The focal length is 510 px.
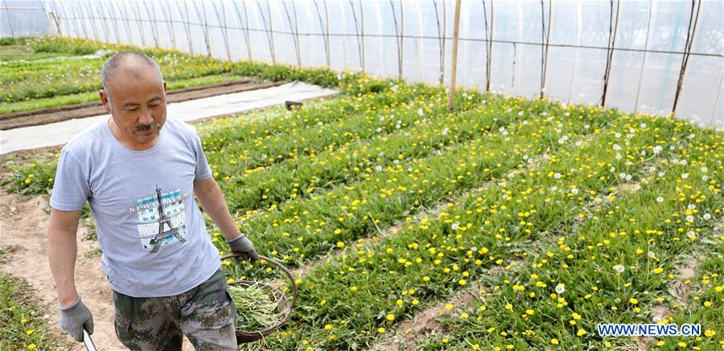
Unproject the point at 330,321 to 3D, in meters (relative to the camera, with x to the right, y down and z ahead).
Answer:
(-0.20, 0.93, 3.20)

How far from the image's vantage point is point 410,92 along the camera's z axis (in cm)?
905

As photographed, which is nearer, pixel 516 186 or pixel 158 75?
pixel 158 75

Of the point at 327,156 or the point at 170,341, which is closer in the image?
the point at 170,341

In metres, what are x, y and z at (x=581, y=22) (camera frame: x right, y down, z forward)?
(3.73, -2.61, 8.62)

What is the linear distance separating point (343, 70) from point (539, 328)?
10.2m

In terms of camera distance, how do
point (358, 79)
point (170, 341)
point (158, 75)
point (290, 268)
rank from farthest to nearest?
point (358, 79), point (290, 268), point (170, 341), point (158, 75)

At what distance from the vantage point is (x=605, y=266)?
11.0 ft

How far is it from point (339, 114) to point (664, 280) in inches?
214

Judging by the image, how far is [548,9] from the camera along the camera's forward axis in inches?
350

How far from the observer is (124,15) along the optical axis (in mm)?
19594

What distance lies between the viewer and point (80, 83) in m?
11.9

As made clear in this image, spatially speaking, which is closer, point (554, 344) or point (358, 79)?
point (554, 344)

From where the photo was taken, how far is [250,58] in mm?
14805

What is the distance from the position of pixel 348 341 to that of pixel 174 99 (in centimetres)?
864

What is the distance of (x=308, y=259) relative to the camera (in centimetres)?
393

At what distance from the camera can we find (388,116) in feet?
24.4

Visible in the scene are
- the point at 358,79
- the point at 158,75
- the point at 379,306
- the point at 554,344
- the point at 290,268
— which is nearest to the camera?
the point at 158,75

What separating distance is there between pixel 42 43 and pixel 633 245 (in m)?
21.9

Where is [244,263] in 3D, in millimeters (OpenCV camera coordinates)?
(-884, 663, 3801)

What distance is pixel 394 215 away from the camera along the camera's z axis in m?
4.44

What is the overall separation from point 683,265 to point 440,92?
5.91 meters

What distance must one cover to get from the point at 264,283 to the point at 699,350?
2667 millimetres
